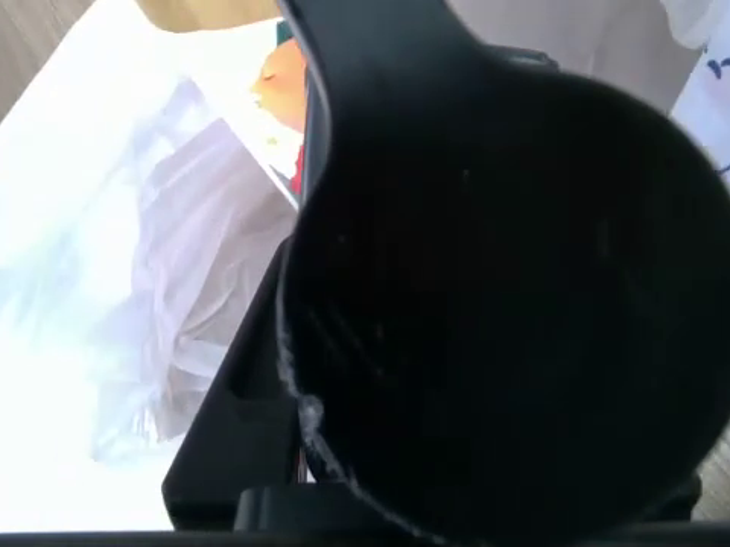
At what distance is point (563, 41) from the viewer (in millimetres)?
220

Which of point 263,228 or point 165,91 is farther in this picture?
point 263,228

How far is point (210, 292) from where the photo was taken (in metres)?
0.21

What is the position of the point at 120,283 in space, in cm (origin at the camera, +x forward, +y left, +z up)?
(18.0, 9.0, -0.4)

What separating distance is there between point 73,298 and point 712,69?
197 mm

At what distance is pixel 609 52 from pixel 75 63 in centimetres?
21.0

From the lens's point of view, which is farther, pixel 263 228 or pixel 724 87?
pixel 263 228

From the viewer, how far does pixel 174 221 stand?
0.20 meters

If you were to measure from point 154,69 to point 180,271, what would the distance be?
0.08 m

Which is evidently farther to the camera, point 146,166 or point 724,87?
point 146,166

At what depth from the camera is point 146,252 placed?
18.9cm

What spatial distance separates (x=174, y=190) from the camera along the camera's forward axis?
0.636ft

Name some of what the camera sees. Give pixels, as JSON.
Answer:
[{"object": "black container", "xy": [517, 289]}]

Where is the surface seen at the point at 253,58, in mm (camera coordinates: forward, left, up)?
(131, 30, 58)

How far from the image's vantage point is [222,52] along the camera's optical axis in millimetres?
128

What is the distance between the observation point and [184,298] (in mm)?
204

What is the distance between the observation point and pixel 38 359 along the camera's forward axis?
164mm
